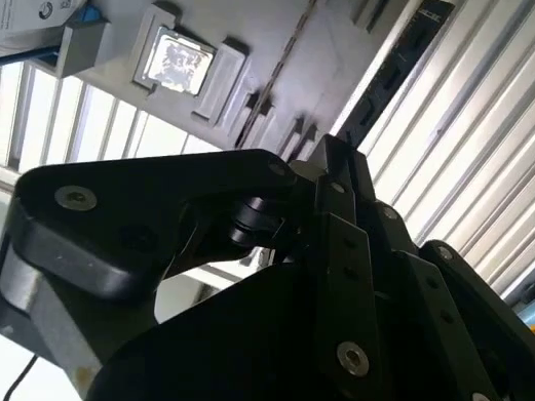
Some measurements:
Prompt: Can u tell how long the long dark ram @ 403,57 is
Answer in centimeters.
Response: roughly 5.8cm

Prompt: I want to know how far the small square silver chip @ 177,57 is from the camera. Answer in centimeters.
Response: roughly 25.6cm

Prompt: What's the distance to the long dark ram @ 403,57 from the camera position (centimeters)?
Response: roughly 14.1cm

